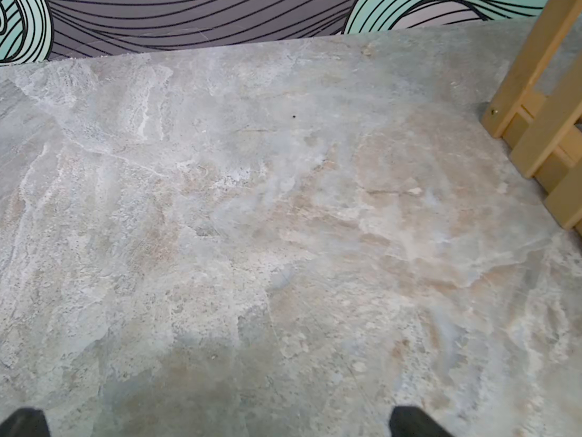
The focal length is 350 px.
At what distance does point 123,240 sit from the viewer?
8.10 inches

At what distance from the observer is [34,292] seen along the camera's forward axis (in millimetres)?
178

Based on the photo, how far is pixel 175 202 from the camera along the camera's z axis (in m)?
0.228

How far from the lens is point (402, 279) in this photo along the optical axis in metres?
0.210

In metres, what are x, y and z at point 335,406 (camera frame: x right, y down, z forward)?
(0.018, 0.078, 0.165)

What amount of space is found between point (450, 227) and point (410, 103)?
0.119m

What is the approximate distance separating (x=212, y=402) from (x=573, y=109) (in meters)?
0.242

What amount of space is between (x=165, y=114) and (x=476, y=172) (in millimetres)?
233

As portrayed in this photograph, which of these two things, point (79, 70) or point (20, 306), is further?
point (79, 70)

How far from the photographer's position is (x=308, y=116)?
29.6 centimetres

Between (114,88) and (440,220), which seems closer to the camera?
(440,220)

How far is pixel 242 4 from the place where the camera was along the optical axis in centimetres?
37.4

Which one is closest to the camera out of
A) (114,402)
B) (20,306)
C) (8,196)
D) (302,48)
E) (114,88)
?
(114,402)

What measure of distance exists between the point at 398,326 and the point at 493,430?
5.1 cm

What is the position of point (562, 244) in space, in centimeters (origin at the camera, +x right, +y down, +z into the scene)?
(14.7, 1.4, 23.6)

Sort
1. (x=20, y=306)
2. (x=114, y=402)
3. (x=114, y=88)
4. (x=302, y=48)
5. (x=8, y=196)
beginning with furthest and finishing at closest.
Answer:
(x=302, y=48)
(x=114, y=88)
(x=8, y=196)
(x=20, y=306)
(x=114, y=402)

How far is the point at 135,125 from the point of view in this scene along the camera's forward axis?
0.275 metres

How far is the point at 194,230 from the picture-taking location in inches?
8.49

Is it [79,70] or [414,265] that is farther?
[79,70]

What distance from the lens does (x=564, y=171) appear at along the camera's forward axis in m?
0.247

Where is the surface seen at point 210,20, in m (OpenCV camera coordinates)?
(-0.090, -0.201, 0.376)

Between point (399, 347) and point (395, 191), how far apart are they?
10.0cm

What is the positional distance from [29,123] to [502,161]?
366 millimetres
